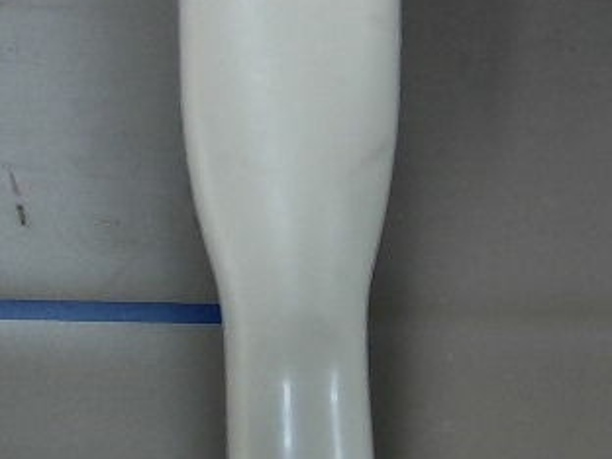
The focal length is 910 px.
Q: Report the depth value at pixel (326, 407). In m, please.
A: approximately 0.141 m
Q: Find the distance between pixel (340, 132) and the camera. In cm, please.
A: approximately 14.6 cm
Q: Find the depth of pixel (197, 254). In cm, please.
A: approximately 40.7 cm
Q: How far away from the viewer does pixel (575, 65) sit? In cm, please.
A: approximately 40.1 cm
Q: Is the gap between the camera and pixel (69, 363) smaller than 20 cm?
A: no
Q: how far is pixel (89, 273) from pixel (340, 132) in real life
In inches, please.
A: approximately 11.0 in
